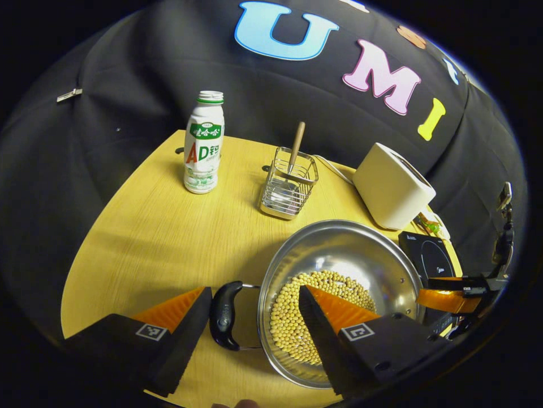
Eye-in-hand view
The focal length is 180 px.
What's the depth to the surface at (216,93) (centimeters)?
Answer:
Looks like 20.2 centimeters.
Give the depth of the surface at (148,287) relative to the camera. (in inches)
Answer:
About 6.1 inches from the camera.
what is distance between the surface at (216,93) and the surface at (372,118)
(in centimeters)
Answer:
Somewhere around 65.5 centimeters.
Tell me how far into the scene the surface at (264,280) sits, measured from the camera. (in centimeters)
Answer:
I'd estimate 14.6 centimeters.
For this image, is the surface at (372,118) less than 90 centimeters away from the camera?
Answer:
yes
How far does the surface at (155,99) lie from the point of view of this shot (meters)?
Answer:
0.402 meters from the camera.
